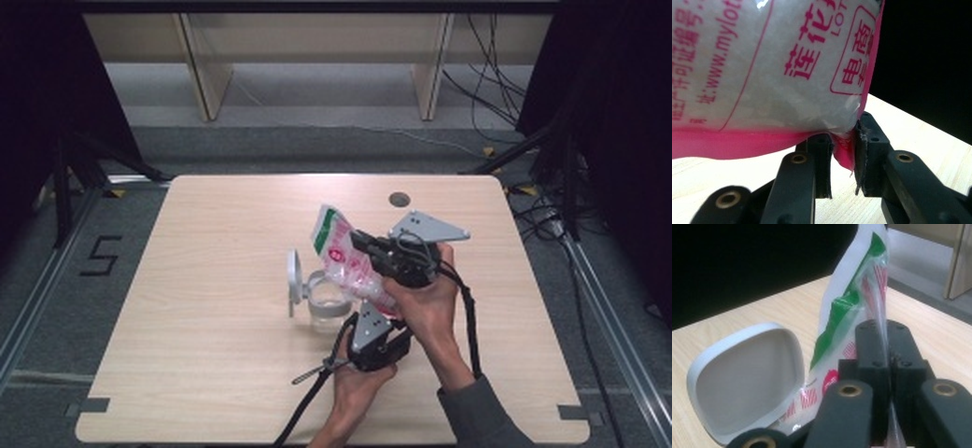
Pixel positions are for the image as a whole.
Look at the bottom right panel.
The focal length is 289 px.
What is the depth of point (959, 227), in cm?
160.0
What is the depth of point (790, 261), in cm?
108.5
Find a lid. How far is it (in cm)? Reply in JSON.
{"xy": [747, 386], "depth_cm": 18.6}
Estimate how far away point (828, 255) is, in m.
1.236
